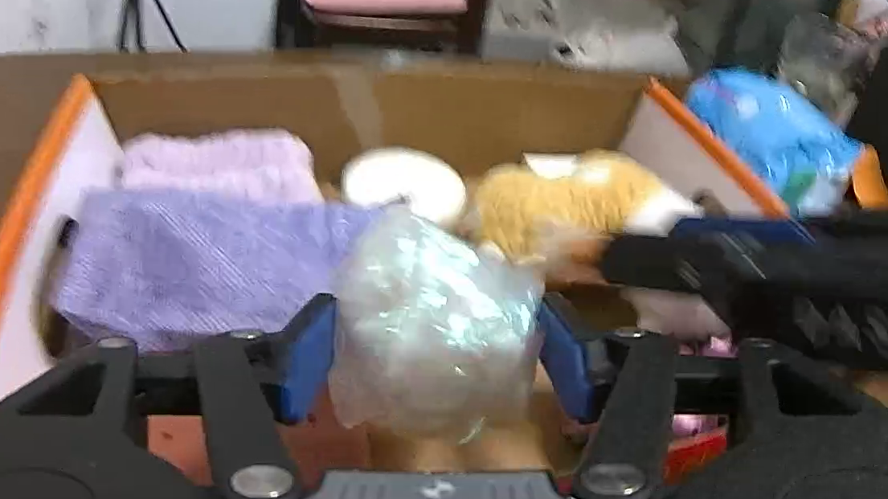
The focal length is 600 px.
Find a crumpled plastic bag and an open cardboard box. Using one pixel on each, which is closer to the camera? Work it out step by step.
Crumpled plastic bag: at (435, 315), depth ≈ 13.9 cm
Open cardboard box: at (2, 243), depth ≈ 16.2 cm
Depths: 13.9 < 16.2
Answer: crumpled plastic bag
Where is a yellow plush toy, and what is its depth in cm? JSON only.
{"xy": [564, 210], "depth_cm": 26.3}
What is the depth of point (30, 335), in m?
0.16
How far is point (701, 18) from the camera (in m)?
2.86
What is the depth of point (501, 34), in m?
2.56
